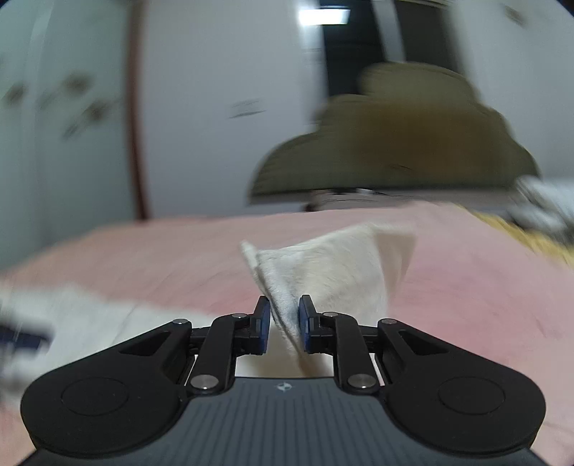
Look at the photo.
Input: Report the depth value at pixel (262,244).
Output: around 52.6 cm
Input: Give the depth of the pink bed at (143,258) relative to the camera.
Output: around 49.1 cm
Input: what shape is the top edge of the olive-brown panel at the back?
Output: It's curved and scalloped, stepping up to a rounded hump in the middle.
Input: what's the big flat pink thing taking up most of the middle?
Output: It looks like a bed with a pink cover.
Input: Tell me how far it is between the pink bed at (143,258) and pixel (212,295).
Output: around 25.3 cm
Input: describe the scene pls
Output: A black two-finger gripper is in the foreground, with a crumpled off-white cloth at its fingertips. Behind it is a wide pink surface that looks like a bed, with a curvy olive-brown panel at the back. The background is blurry, with pale walls and a dark opening up top.
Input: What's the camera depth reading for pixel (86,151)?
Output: around 107.6 cm
